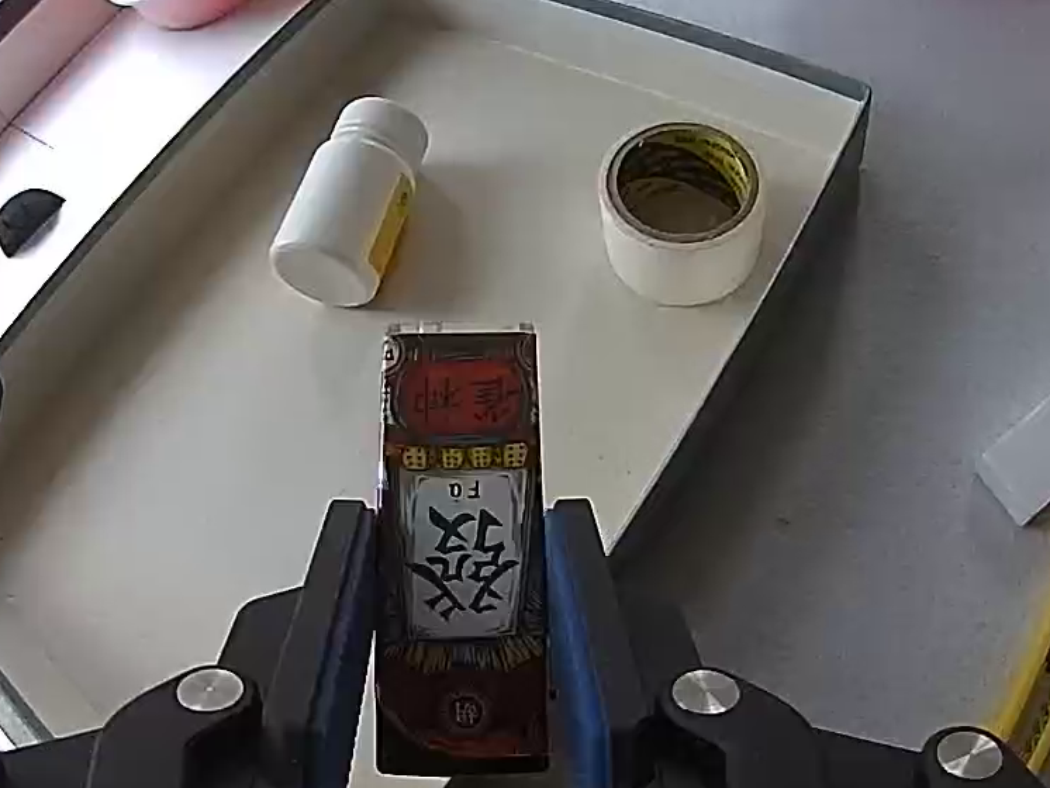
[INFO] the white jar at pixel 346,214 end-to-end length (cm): 6.8
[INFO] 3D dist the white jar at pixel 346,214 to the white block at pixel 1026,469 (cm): 20.7
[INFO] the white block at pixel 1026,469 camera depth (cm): 19.2
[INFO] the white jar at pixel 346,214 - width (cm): 3.4
